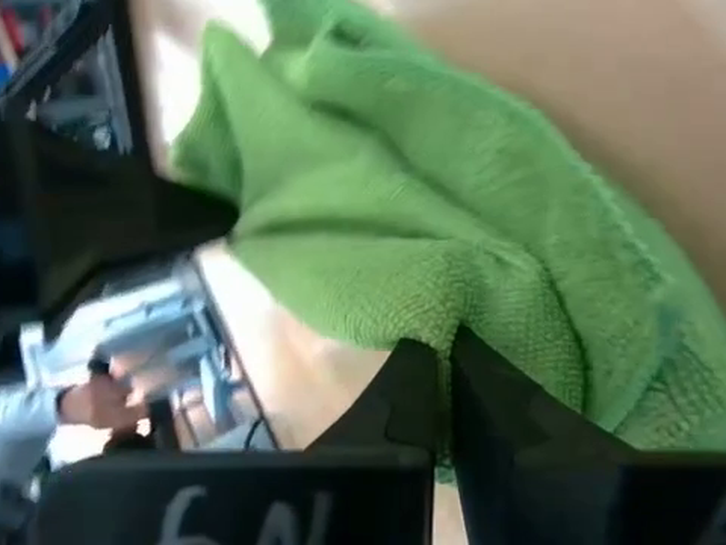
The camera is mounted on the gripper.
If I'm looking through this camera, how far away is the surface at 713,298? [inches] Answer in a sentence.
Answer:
Seen from the camera, the surface at 713,298 lies at a depth of 3.2in.
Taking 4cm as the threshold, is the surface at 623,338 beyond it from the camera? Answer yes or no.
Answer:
yes
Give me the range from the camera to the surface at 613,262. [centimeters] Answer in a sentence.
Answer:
The surface at 613,262 appears at a camera distance of 8.7cm.
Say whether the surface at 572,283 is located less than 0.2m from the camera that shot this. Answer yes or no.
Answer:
yes
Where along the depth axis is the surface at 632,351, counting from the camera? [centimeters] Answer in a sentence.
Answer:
Along the camera's viewing axis, the surface at 632,351 is 8.9cm out.
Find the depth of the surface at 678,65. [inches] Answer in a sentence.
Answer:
From the viewpoint of this photo, the surface at 678,65 is 2.9in away.
